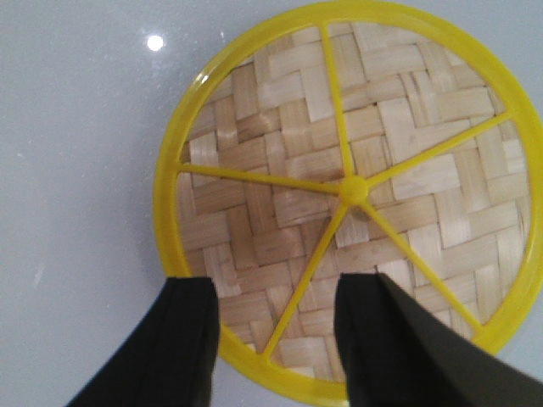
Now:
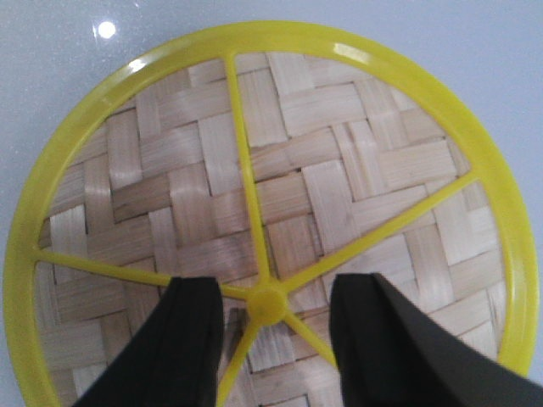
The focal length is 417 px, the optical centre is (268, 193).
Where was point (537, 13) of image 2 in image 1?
out of view
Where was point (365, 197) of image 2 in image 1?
[424, 125]
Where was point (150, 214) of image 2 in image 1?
[265, 135]
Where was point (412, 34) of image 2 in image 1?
[460, 12]
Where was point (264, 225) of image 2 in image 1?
[349, 142]
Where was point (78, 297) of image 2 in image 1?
[210, 194]
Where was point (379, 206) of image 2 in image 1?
[435, 132]
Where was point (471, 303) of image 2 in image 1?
[504, 209]
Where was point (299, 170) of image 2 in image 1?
[376, 103]
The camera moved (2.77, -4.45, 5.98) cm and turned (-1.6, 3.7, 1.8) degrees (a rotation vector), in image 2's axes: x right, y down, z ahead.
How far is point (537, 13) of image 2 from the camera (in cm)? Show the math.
In image 1: out of view, so can't triangulate
Depth by eye ≈ 19.8 cm
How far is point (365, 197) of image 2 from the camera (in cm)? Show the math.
In image 1: (424, 125)
Lens distortion: small
Without the rotation = (424, 125) rotated by (1.6, -3.7, -1.8) degrees = (392, 110)
Shift in y = 110 - 197 = -87 px
Pixels from centre = 110 - 193 = -83 px
Depth = (focal length × move down - pixels from centre × move ahead) / shift = (417 × (-4.45) - (-83) × 5.98) / (-87) = (-1855.65 - (-496.34)) / (-87) = -1359.31 / (-87) = 15.6 cm
